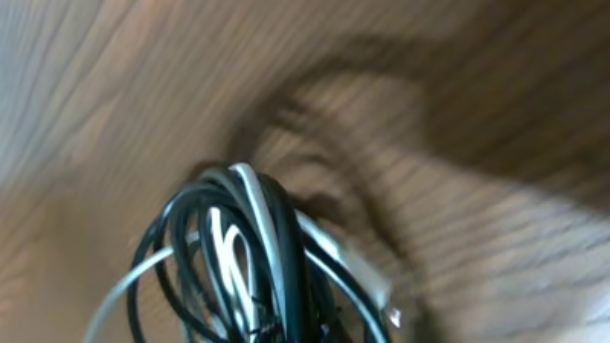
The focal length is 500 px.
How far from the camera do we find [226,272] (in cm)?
17.8

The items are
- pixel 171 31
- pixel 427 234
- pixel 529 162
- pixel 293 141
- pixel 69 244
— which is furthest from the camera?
pixel 69 244

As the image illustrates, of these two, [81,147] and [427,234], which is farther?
[81,147]

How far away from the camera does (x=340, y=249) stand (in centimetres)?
15.7

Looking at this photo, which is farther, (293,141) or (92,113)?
(92,113)

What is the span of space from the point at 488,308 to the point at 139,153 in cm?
16.4

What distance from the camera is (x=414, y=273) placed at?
5.60 inches

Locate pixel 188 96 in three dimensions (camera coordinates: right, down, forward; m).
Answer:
(-0.045, -0.029, 0.191)

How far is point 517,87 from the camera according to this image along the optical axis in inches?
4.37

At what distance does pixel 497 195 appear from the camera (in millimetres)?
121

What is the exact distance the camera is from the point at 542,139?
11.0cm

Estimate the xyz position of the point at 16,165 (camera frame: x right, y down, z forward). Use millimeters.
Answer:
(-206, -4, 345)

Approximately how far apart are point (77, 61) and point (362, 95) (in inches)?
6.67

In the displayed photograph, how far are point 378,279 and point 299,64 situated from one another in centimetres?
7.0

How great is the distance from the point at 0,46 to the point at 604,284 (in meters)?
0.340

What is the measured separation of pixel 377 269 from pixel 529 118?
0.064 meters

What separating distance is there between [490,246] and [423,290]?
26 mm

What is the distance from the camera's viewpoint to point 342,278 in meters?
0.147

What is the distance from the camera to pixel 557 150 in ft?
0.358

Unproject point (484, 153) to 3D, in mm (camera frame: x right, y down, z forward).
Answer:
(43, -4, 120)

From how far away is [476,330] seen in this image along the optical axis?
0.439 feet

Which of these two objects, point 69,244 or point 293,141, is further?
point 69,244

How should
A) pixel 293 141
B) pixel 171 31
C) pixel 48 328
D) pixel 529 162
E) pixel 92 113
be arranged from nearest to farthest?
pixel 529 162 < pixel 293 141 < pixel 171 31 < pixel 92 113 < pixel 48 328
